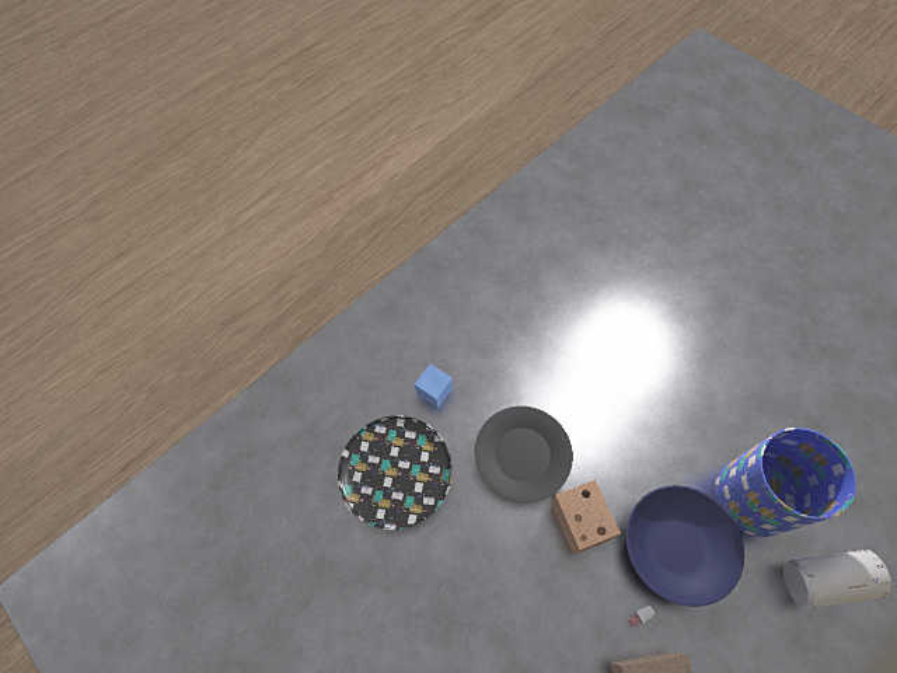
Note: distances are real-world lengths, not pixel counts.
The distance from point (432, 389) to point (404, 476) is 6.0 inches.
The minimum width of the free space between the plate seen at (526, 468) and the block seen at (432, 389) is 3.3 inches.
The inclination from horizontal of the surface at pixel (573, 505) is 0°.
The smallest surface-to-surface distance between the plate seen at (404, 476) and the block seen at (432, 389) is 1.5 inches.
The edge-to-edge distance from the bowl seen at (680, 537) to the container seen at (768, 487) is 0.3 inches.
